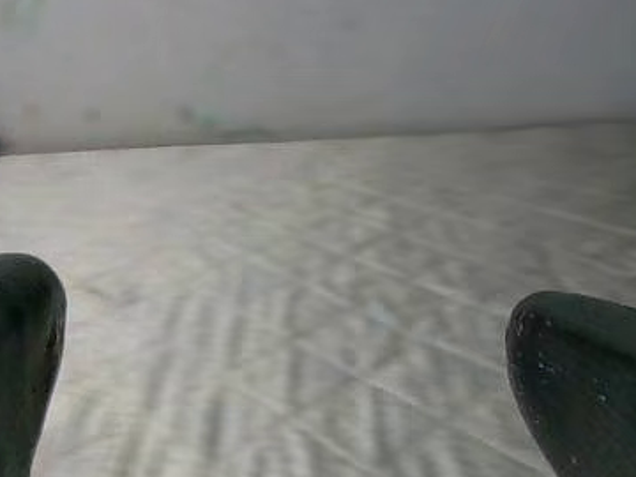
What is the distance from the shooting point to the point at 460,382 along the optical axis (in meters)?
0.71

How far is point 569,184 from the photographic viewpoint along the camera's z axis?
113.2 cm

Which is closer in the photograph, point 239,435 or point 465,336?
point 239,435

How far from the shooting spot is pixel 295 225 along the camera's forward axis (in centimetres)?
104.3

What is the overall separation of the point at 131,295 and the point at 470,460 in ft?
1.50

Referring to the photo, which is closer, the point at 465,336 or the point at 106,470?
the point at 106,470

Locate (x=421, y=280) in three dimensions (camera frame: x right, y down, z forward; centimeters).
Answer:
(12.3, 5.1, 89.1)

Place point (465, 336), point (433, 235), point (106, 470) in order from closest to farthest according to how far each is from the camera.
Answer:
point (106, 470)
point (465, 336)
point (433, 235)

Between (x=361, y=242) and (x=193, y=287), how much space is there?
240 millimetres

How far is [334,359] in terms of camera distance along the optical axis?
0.75 meters

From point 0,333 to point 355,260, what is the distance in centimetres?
86.5

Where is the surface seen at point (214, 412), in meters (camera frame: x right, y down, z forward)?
(-0.099, 0.165, 0.673)

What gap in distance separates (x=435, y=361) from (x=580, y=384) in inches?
26.34

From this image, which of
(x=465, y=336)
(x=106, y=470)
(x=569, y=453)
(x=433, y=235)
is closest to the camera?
(x=569, y=453)

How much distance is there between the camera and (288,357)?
0.75m

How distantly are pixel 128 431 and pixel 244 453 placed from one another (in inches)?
4.52

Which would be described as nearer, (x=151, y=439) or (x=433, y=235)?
(x=151, y=439)

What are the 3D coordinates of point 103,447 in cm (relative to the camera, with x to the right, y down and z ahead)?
(-19.5, 19.0, 63.2)

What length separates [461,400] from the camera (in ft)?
2.26

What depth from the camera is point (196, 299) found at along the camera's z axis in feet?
2.82

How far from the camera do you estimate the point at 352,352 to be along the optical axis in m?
0.76

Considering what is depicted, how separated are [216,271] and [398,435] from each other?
1.210ft

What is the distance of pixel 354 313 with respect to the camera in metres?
0.82
